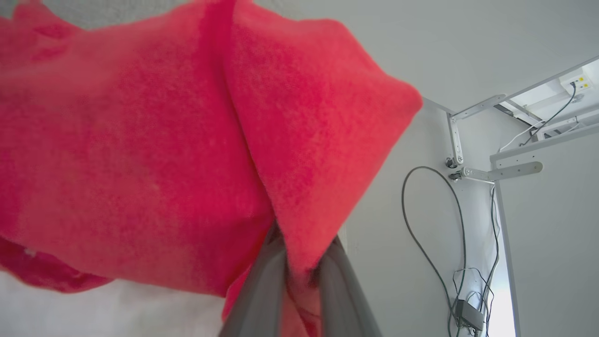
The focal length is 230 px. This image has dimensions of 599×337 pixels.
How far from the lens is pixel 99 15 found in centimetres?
16.5

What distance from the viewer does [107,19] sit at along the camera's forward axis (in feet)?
0.55

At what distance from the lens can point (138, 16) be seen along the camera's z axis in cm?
18.1
